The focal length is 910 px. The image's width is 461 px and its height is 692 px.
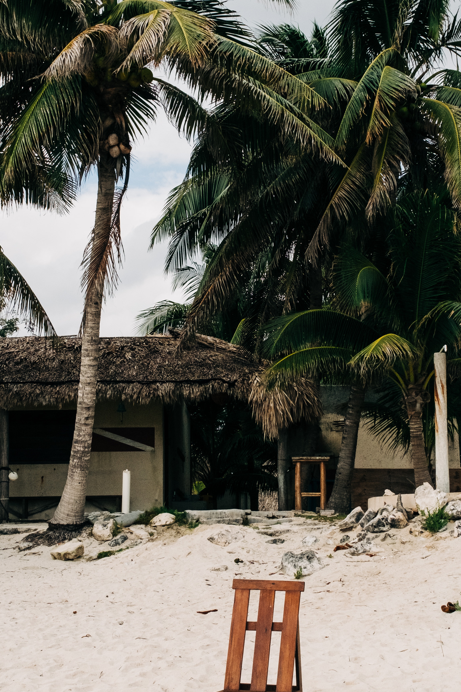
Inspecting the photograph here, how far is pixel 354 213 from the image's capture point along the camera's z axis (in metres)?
13.7

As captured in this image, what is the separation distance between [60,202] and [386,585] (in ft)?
26.6

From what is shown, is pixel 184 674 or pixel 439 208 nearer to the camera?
pixel 184 674

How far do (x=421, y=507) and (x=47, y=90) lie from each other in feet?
23.1

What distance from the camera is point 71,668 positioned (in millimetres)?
6778

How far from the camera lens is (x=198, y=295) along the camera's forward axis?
14779mm

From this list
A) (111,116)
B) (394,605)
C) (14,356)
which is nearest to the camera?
(394,605)

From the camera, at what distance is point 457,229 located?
1191 centimetres

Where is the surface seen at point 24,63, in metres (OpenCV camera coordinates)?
(-2.89, -3.94, 12.43)

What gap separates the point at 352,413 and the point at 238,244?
3197 mm

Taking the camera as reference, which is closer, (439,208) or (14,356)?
(439,208)

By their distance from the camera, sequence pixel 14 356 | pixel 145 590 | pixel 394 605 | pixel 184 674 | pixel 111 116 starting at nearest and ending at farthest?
pixel 184 674
pixel 394 605
pixel 145 590
pixel 111 116
pixel 14 356

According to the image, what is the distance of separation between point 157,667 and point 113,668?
0.31 meters

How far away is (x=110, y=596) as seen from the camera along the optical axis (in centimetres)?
997

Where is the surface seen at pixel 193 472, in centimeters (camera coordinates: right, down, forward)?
(-83, 283, 2089)

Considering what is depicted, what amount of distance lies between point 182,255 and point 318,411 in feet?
15.3

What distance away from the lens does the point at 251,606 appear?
34.6 ft

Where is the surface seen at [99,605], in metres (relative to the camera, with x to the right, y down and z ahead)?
(-1.33, 2.62, 9.58)

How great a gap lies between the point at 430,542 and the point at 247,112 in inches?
248

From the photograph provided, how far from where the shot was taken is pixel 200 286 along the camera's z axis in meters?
15.0

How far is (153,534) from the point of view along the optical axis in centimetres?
1261

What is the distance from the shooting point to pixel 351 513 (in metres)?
11.9

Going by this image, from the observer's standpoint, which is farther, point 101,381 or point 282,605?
point 101,381
